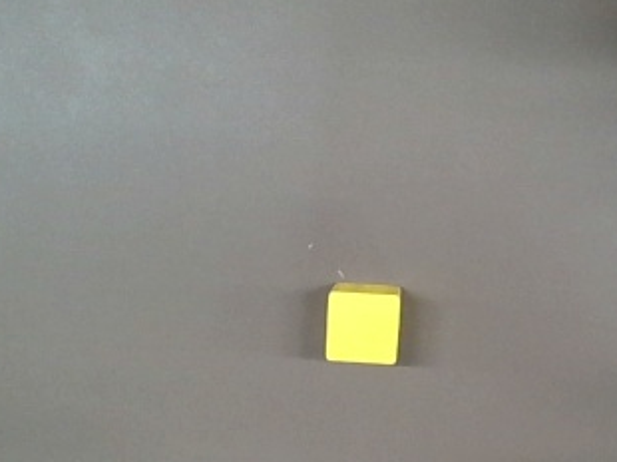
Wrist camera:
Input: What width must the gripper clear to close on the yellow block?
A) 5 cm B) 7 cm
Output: A
